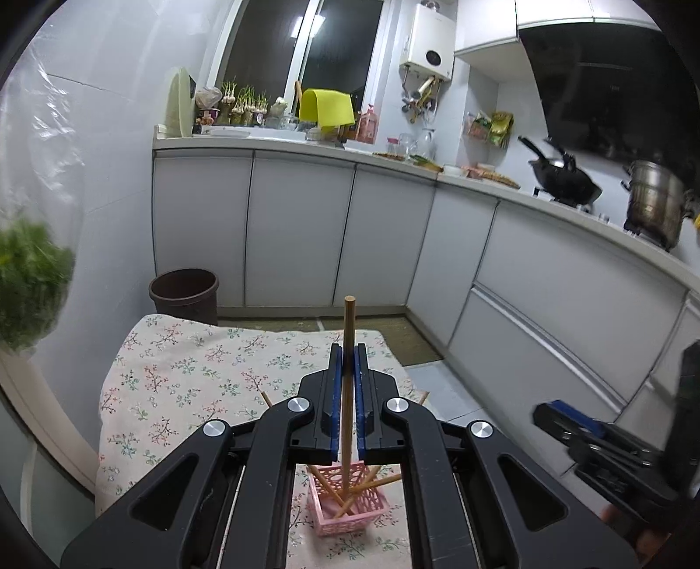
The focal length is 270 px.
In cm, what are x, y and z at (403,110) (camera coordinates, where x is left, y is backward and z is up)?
(-33.6, -142.0, 110.9)

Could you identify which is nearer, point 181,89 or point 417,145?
point 181,89

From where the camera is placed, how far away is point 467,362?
37.80 inches

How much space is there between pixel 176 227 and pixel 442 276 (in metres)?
1.108

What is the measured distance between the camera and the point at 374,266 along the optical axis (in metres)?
1.229

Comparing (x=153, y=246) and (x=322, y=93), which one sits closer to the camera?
(x=153, y=246)

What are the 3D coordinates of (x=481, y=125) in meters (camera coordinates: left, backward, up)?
(-0.737, -1.193, 0.907)

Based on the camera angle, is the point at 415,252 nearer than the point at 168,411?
No

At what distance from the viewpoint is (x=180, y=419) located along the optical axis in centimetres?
33.7

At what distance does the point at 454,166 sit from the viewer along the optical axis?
136.1cm

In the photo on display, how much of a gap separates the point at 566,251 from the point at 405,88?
1.380 metres

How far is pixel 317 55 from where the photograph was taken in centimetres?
122.7

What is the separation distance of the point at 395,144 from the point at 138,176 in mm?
1365

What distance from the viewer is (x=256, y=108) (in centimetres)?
120.9

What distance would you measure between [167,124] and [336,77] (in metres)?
1.128

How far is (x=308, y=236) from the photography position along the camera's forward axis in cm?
106.1

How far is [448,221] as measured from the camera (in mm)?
1076
